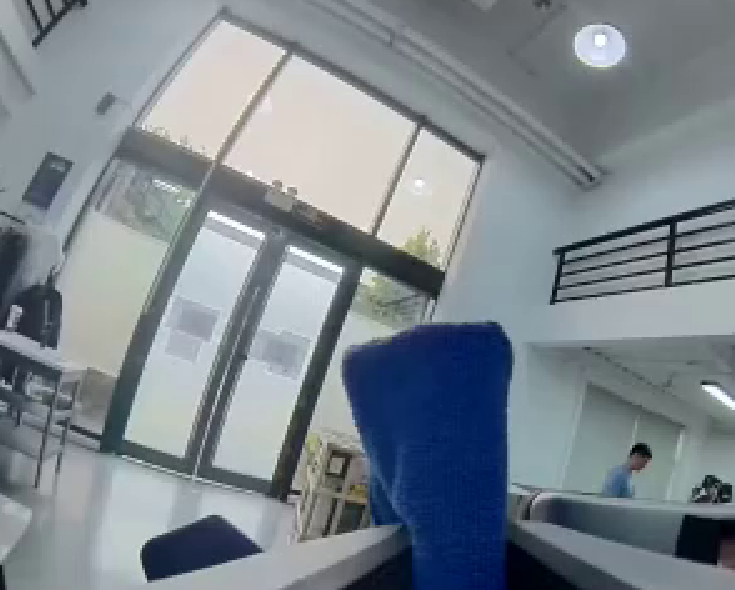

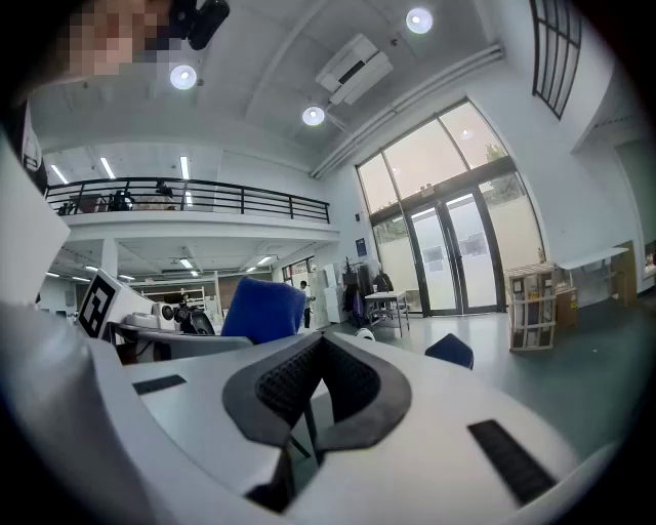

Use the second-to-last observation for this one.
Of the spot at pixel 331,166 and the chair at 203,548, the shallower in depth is the chair at 203,548.
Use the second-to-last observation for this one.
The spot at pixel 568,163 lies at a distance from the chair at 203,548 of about 4.98 meters.
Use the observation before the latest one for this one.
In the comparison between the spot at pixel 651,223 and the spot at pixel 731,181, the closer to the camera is the spot at pixel 731,181.
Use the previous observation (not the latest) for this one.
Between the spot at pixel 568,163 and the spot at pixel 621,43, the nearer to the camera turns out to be the spot at pixel 621,43.
